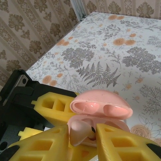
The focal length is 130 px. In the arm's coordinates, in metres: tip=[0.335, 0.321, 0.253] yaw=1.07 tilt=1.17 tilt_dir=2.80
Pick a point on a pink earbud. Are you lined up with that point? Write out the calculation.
Pink earbud: at (81, 132)
Where the gripper would land if lowered vertically: (82, 130)
Error right in the image: about 0.001 m
Error up in the image: about -0.004 m
Image right, in the arm's axes = (cos(yaw), sin(yaw)) = (cos(1.07), sin(1.07)) = (0.480, 0.877)
Image up, in the arm's axes = (-sin(yaw), cos(yaw)) = (-0.877, 0.480)
Move = error right * image right + error up * image up = 0.001 * (0.480, 0.877) + (-0.004) * (-0.877, 0.480) = (0.004, -0.001) m
Goal = tip + move = (0.335, 0.321) + (0.004, -0.001) = (0.339, 0.320) m
Length of the move = sqrt(0.004^2 + (-0.001)^2) = 0.004 m
Lined up (within 0.02 m)? 0.004 < 0.02, so yes
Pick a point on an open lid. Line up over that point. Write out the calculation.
Open lid: at (101, 104)
Where the gripper would land if lowered vertically: (82, 130)
Error right in the image: about 0.017 m
Error up in the image: about 0.015 m
Image right, in the arm's axes = (cos(yaw), sin(yaw)) = (cos(1.07), sin(1.07)) = (0.480, 0.877)
Image up, in the arm's axes = (-sin(yaw), cos(yaw)) = (-0.877, 0.480)
Move = error right * image right + error up * image up = 0.017 * (0.480, 0.877) + 0.015 * (-0.877, 0.480) = (-0.005, 0.022) m
Goal = tip + move = (0.335, 0.321) + (-0.005, 0.022) = (0.330, 0.343) m
Length of the move = sqrt((-0.005)^2 + 0.022^2) = 0.023 m
Lined up to begin with (within 0.02 m)? 0.023 >= 0.02, so no
